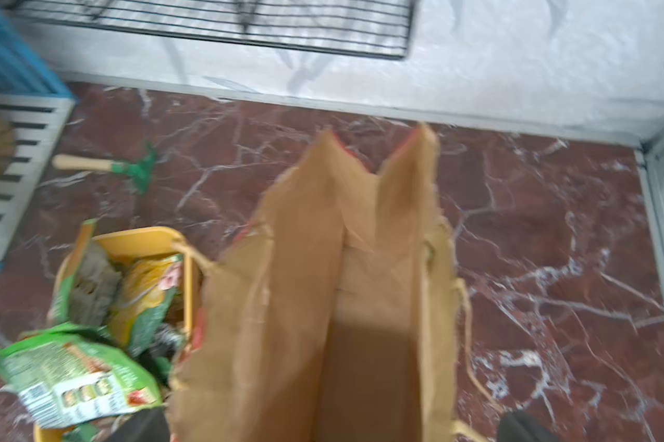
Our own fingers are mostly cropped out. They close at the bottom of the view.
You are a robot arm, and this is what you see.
does the gripper need to shift right to line up with the green packet at <75, 378>
Answer yes or no. no
Project the fingertip-to-green packet at <75, 378> vector onto the approach axis: how long is it? Reply in plain English. The green packet at <75, 378> is 19.9 centimeters ahead.
